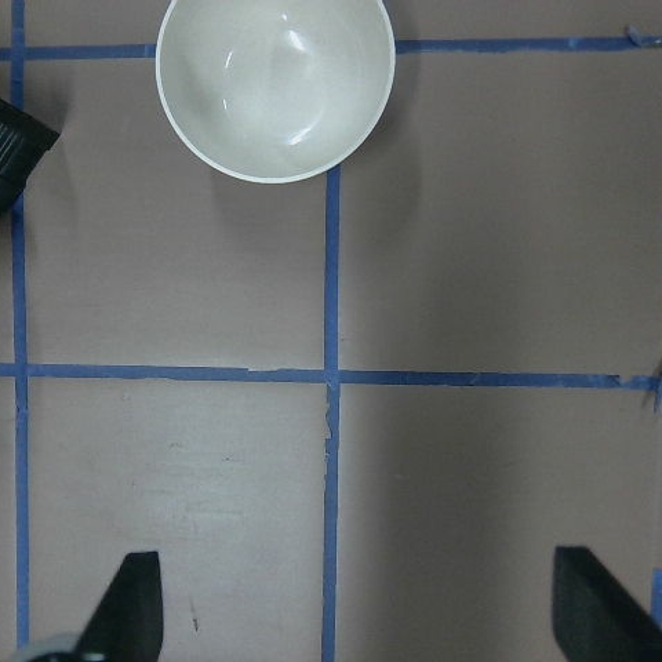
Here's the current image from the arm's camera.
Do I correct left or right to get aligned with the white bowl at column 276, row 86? left
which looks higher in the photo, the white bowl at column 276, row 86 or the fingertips the white bowl at column 276, row 86
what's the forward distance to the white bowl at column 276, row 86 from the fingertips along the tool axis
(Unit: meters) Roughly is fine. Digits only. 0.32
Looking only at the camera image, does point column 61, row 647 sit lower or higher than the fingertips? lower
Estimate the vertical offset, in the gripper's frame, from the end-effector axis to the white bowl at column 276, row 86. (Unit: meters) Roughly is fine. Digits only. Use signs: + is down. -0.20
